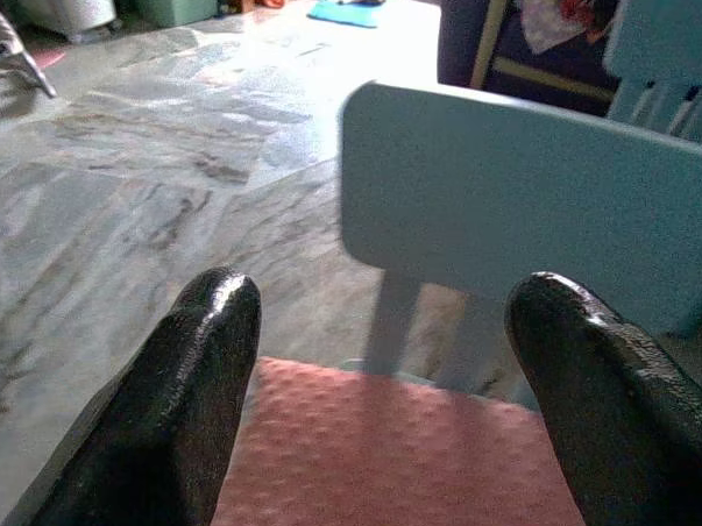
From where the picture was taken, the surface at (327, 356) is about 99.7 cm away.
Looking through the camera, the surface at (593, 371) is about 7.3 cm away.
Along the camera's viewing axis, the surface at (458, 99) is 40.4 cm out.
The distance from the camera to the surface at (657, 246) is 41.9 cm.
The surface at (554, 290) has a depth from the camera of 9.5 cm.
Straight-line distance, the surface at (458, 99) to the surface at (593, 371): 37.1 cm.
